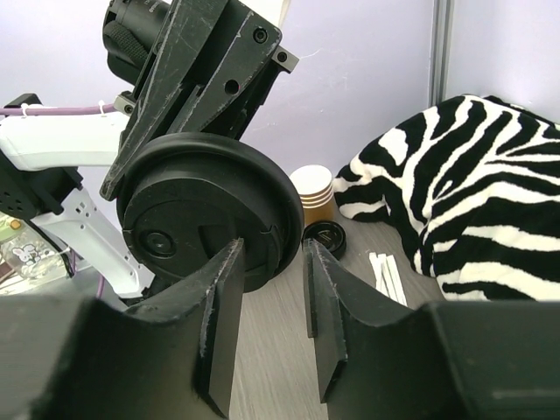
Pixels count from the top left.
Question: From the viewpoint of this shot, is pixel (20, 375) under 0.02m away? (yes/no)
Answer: No.

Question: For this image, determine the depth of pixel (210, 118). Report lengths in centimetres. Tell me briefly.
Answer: Relative to the camera, pixel (210, 118) sits at a depth of 17.7cm.

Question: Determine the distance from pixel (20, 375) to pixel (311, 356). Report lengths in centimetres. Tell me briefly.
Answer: Going straight from pixel (20, 375) to pixel (311, 356) covers 58.3cm.

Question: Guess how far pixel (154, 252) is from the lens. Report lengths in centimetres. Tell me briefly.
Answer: In this image, the depth of pixel (154, 252) is roughly 16.1cm.

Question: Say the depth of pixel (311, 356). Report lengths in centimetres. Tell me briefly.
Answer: Pixel (311, 356) is at a depth of 56.3cm.

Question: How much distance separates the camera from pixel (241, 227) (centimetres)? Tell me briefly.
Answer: Pixel (241, 227) sits 14.4cm from the camera.

